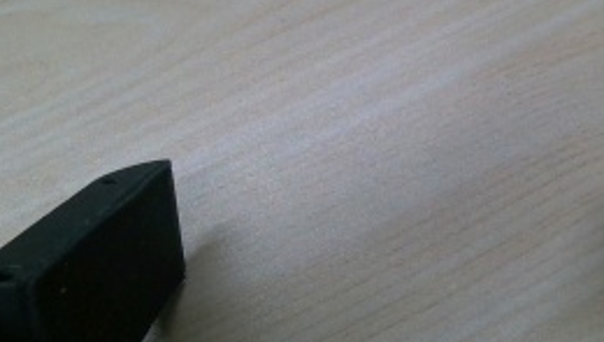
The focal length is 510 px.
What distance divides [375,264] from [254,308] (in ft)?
0.11

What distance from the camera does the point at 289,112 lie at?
157mm

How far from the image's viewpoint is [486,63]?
15.6 cm

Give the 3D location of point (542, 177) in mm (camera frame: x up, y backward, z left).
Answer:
(-2, -138, -70)

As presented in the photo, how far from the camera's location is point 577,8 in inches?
6.32

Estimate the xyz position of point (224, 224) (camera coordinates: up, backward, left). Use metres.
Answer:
(-0.015, -0.145, 0.021)

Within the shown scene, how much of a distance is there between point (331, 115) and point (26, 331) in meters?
0.10

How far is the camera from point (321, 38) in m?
0.17

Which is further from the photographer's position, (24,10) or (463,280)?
(24,10)

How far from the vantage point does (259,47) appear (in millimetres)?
169

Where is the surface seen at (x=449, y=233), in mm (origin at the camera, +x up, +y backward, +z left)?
(-17, -135, -41)

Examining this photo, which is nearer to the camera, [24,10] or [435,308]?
[435,308]

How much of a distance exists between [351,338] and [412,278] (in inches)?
0.86

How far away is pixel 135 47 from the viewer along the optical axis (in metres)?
0.17

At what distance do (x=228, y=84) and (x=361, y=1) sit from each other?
0.05 metres

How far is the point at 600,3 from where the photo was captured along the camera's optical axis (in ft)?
0.53

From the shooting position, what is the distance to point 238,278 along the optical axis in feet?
0.45

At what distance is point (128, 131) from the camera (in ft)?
0.53

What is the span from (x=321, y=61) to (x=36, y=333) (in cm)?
11.7

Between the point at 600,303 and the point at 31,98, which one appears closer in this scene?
the point at 600,303

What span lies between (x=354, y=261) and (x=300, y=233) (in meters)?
0.02
